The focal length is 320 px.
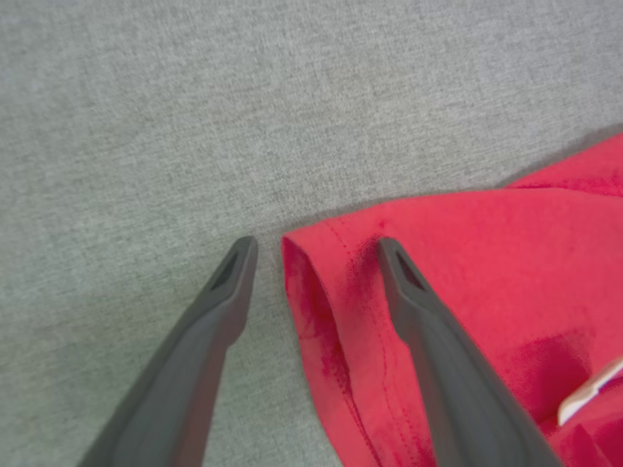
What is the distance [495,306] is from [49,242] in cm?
16.1

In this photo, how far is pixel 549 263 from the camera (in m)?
0.121

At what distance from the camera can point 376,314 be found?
0.365ft

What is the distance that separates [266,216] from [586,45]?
0.509ft

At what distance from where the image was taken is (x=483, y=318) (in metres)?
0.121

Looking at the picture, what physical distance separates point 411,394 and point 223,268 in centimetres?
8.4

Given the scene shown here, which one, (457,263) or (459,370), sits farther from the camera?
(457,263)

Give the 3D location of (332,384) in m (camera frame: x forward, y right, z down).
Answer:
(0.116, 0.008, 0.055)

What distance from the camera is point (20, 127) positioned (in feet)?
0.333

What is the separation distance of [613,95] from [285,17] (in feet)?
0.477

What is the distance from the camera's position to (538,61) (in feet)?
0.395

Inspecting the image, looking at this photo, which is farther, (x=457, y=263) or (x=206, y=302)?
(x=457, y=263)

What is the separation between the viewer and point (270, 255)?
11.2 cm

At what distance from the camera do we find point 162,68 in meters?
0.105

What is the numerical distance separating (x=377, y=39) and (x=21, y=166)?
0.422 ft

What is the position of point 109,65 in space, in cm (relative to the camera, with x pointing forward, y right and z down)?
(10.4, -6.7, -5.6)

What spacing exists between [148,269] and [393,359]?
0.091 m

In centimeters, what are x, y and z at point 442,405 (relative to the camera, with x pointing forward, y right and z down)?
(6.0, 2.5, 3.3)

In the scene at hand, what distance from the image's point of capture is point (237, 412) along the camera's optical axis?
116 millimetres

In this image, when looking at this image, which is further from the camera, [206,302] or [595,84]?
[595,84]

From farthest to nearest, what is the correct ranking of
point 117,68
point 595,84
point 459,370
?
1. point 595,84
2. point 117,68
3. point 459,370

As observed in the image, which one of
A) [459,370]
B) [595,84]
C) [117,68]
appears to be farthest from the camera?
[595,84]

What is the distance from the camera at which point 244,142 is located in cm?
10.9
